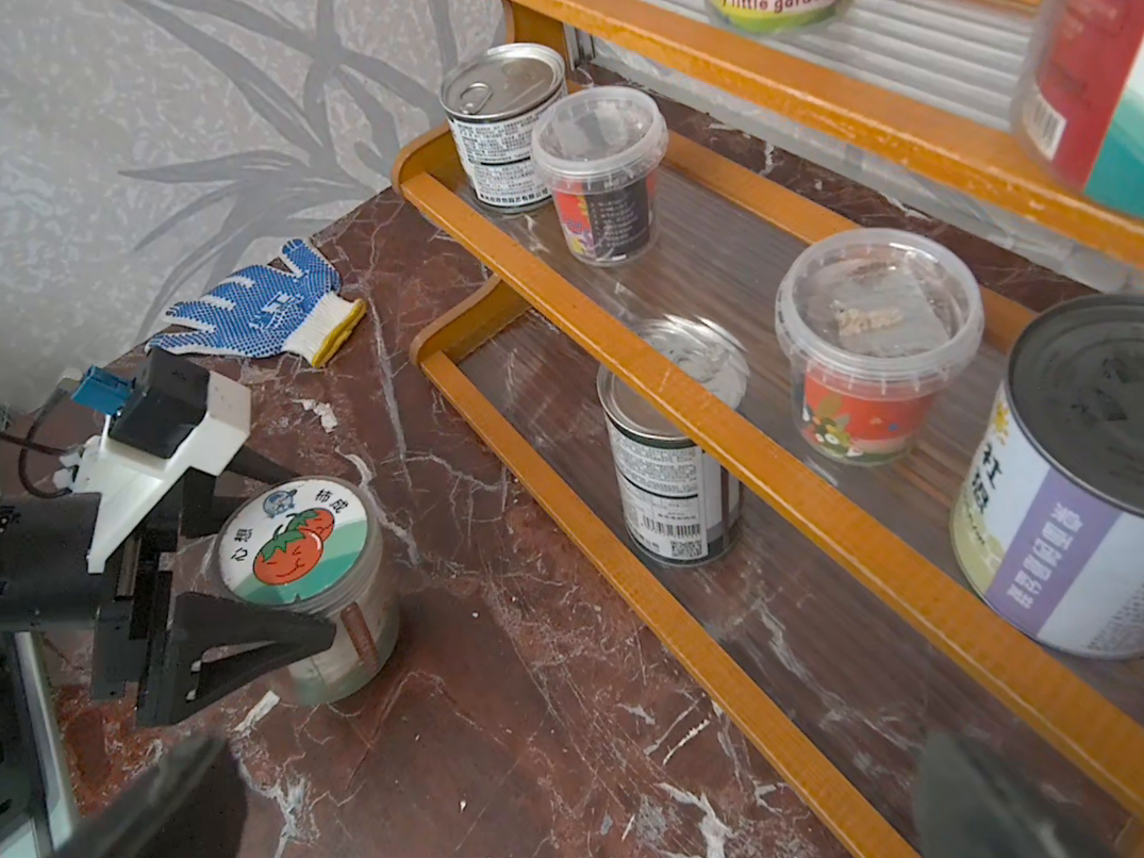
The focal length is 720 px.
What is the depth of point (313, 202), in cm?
79.7
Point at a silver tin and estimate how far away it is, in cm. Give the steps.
Pixel: (503, 85)
Opposite edges: (502, 45), (502, 210)
Size in the image = 210 - 45 = 165 px
True size ≈ 9.6 cm
Depth = focal length × true size / size in the image = 720 × 9.6 / 165 = 41.9 cm
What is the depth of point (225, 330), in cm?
66.2
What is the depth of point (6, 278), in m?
0.653
